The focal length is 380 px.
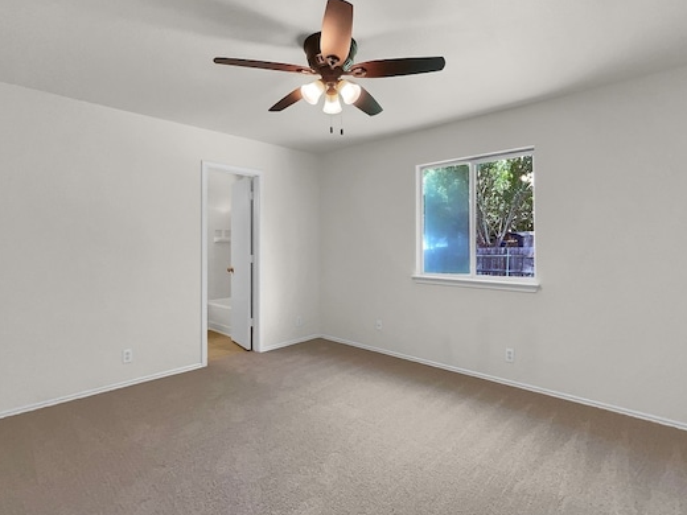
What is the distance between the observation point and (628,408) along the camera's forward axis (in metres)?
2.89

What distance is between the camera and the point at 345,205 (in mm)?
5022

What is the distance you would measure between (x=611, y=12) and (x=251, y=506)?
10.5ft

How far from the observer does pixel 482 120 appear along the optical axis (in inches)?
145

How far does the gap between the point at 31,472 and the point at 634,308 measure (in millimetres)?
4149

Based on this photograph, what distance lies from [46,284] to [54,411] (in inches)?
39.7

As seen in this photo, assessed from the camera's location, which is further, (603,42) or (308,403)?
(308,403)

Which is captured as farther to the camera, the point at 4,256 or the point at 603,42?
the point at 4,256

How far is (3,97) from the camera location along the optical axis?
2971 millimetres

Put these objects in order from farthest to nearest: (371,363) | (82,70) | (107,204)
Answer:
1. (371,363)
2. (107,204)
3. (82,70)

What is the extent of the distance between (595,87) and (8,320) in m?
4.94

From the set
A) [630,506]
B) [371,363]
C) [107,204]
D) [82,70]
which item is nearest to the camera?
[630,506]

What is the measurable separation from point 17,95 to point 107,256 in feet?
4.63

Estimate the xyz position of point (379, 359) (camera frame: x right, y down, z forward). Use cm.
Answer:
(42, 116, 439)

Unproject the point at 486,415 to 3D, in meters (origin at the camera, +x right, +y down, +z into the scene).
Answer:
(1.11, 1.21, 2.95)

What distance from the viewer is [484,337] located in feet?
12.2

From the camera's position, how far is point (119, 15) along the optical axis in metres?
2.08

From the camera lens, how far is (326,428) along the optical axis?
279cm

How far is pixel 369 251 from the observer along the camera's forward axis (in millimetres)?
4774

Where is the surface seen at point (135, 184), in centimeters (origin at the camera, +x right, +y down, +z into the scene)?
(-197, -70, 366)

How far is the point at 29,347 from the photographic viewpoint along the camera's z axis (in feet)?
10.2

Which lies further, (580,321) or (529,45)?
(580,321)

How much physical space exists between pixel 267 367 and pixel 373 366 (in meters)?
1.13
